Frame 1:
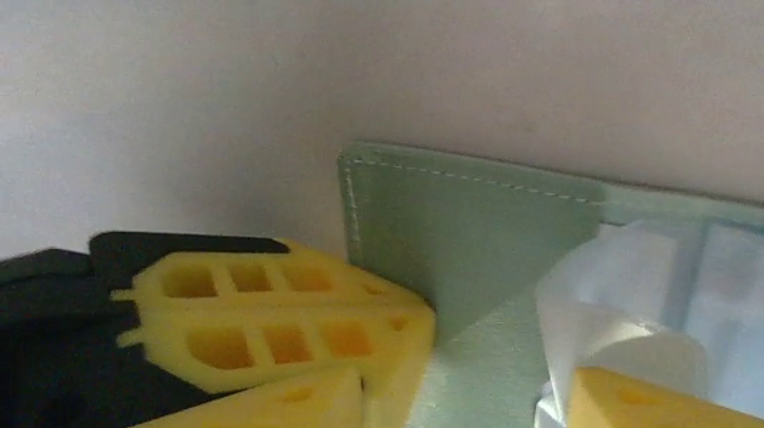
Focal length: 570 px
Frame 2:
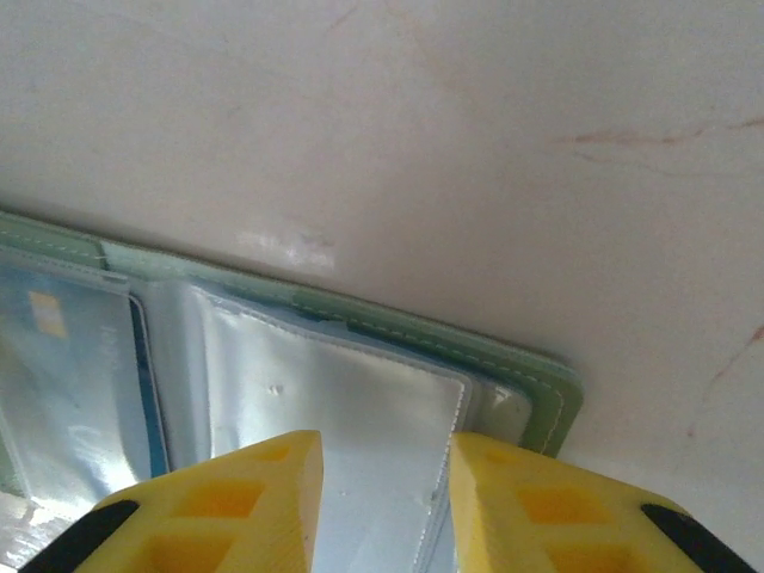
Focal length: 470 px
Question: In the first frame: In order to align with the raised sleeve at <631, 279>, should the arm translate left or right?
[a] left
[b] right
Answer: [b] right

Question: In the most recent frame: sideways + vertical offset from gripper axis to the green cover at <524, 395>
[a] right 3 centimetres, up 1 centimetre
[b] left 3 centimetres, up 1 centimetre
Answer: [a] right 3 centimetres, up 1 centimetre

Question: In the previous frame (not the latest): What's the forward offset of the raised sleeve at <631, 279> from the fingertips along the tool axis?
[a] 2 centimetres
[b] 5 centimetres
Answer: [a] 2 centimetres

